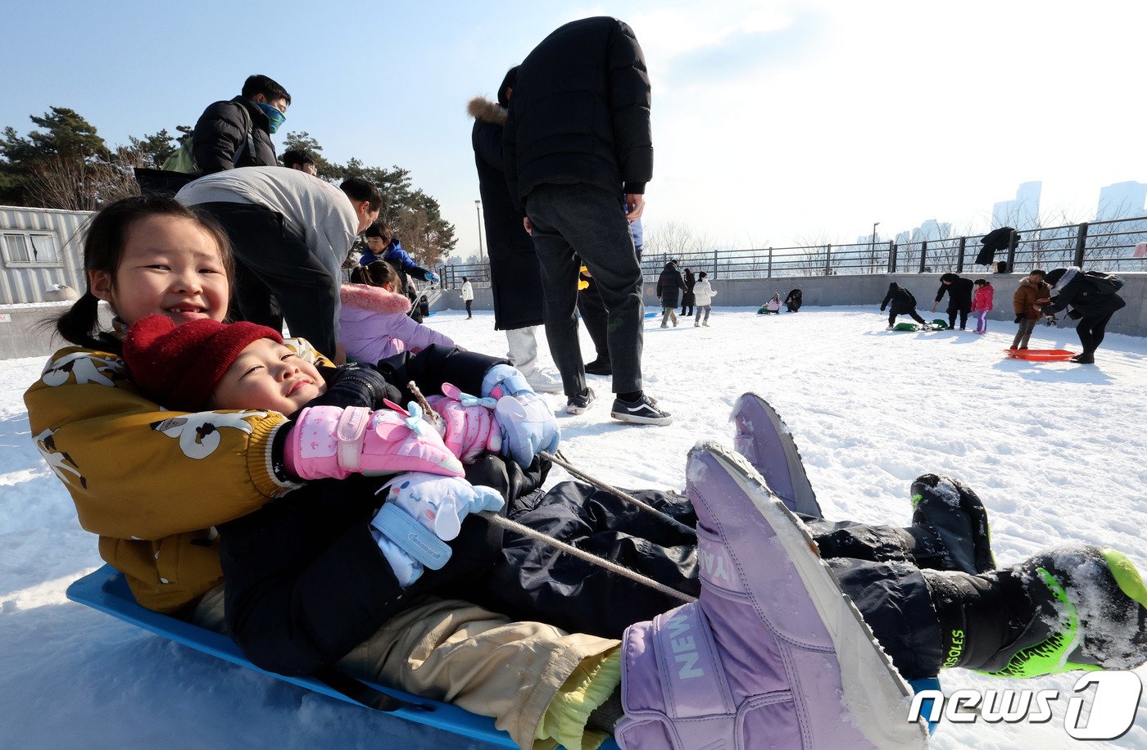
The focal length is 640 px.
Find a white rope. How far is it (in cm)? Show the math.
Position in the image: (582, 554)
Endpoints: (479, 512), (695, 600)
Apparent size = sqrt((695 - 479)^2 + (600 - 512)^2) = 233 px
Real size: about 18.2 cm
Distance from the camera = focal length * real size / apparent size = 640 * 18.2 / 233 = 50.0 cm
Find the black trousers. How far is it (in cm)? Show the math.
Position in the image: (677, 568)
Endpoints: (501, 550), (931, 606)
Apparent size = sqrt((931 - 501)^2 + (606 - 550)^2) = 434 px
Real size: about 35.7 cm
Distance from the camera = focal length * real size / apparent size = 640 * 35.7 / 434 = 52.6 cm
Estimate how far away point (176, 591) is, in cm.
54.8
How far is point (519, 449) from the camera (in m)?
0.677
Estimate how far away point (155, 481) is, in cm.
47.8
